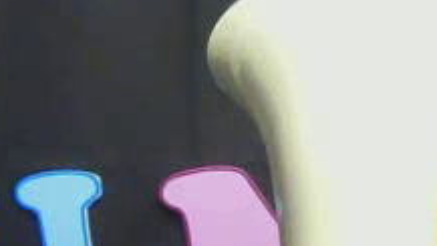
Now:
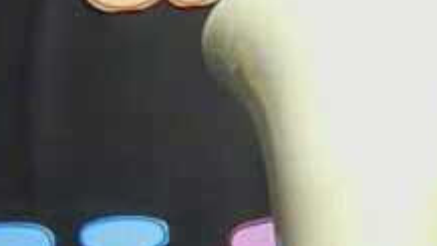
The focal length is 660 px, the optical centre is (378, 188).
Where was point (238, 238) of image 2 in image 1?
[169, 189]
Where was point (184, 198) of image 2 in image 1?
[116, 150]
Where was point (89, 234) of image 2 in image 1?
[25, 190]
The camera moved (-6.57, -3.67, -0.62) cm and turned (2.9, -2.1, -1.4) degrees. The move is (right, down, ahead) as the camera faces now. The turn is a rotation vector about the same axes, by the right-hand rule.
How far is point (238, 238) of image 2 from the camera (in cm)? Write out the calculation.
Same point in image 1: (169, 189)
Lens distortion: too large to triangulate
Estimated depth ≈ 92.0 cm
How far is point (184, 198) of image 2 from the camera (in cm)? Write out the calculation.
Same point in image 1: (116, 150)
Lens distortion: too large to triangulate
Estimated depth ≈ 90.5 cm
